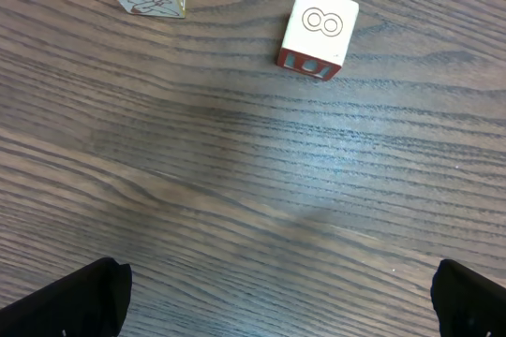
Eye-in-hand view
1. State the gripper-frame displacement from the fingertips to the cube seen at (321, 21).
right: 24 mm / up: 72 mm / forward: 84 mm
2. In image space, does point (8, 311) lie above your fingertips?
no
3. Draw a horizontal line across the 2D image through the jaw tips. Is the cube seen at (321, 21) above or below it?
above
